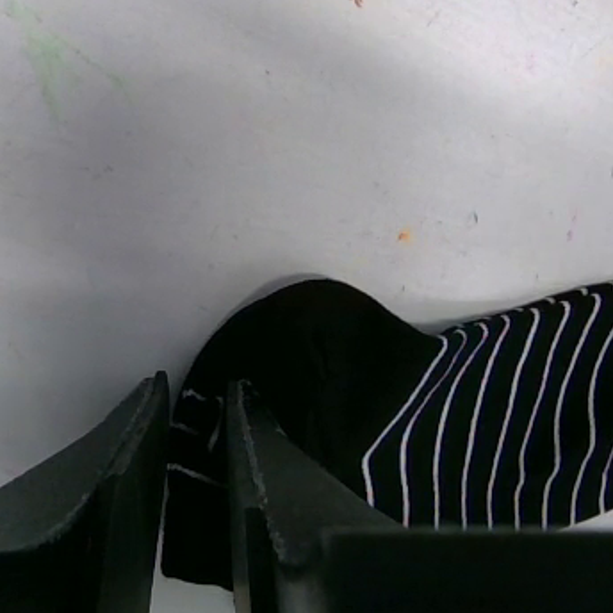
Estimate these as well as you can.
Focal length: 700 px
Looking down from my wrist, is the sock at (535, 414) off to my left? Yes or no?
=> no
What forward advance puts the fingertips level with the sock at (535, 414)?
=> 2.4 centimeters
